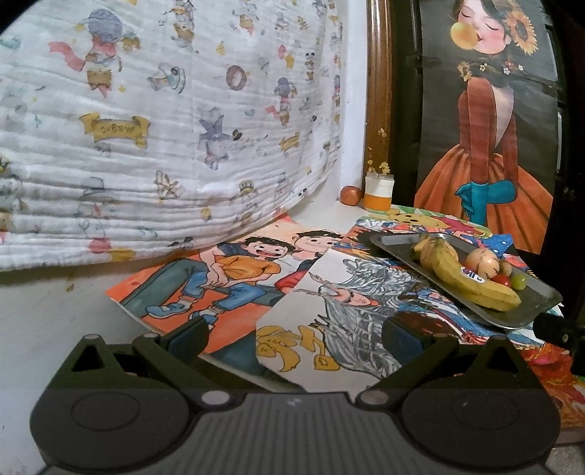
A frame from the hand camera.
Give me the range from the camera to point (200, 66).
~23.2 centimeters.
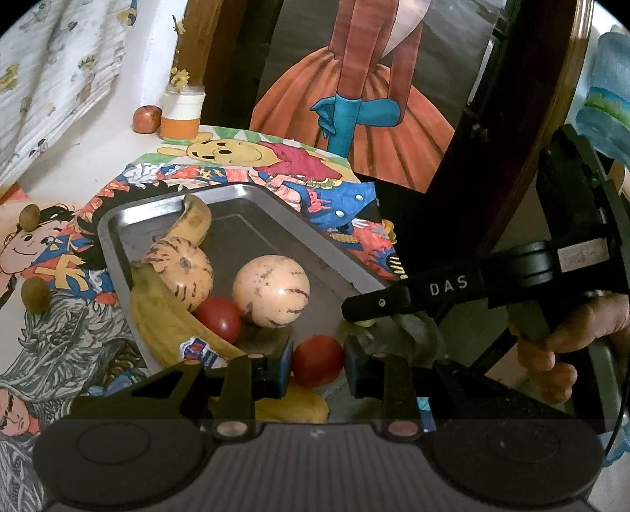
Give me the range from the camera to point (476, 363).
~73.0 centimeters.
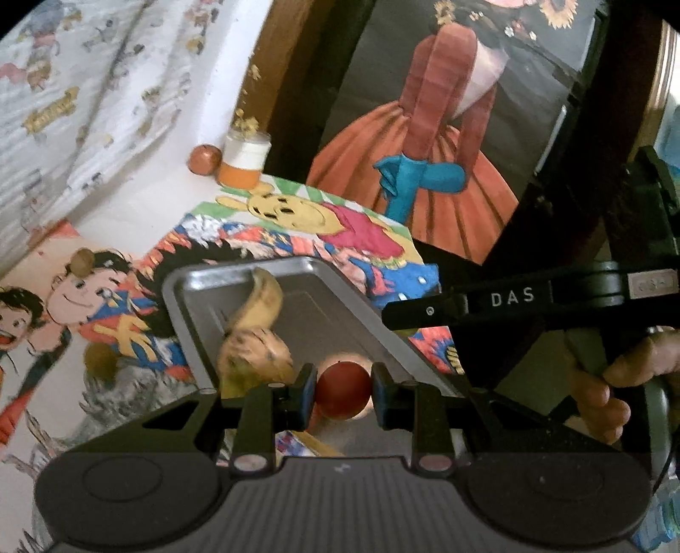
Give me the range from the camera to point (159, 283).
~27.8 centimeters.
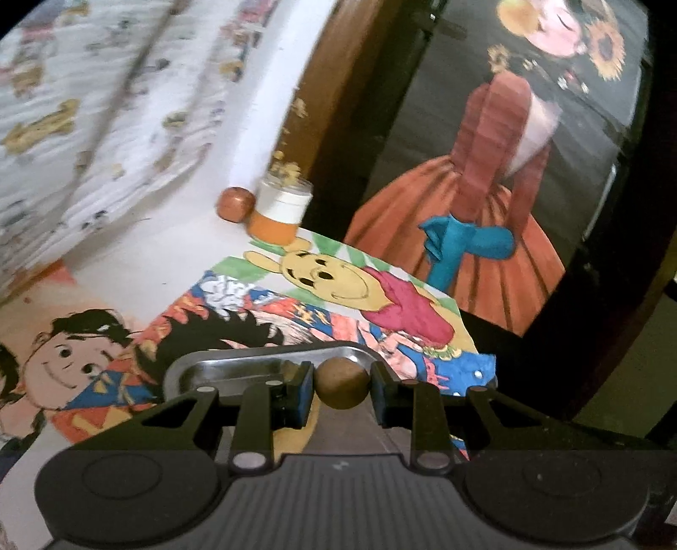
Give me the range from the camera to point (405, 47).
~56.7 centimeters.
